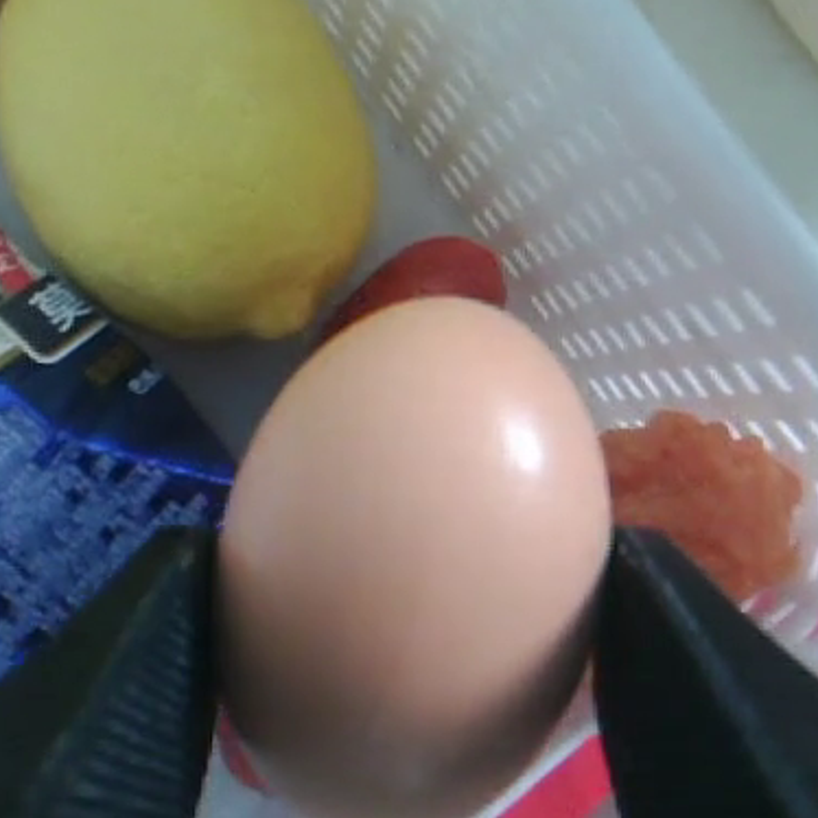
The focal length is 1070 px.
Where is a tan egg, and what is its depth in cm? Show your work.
Location: (416, 541)
Opposite edges: (223, 531), (592, 605)
Apparent size = √((592 − 223)² + (605 − 531)²) = 376 px
Actual size ≈ 3.7 cm
Distance from the camera = focal length × actual size / apparent size = 1070 × 3.7 / 376 = 10.5 cm
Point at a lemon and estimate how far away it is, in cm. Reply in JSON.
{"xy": [182, 132], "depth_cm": 15.1}
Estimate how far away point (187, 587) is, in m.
0.101
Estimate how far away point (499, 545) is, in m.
0.097
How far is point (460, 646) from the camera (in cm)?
9.6
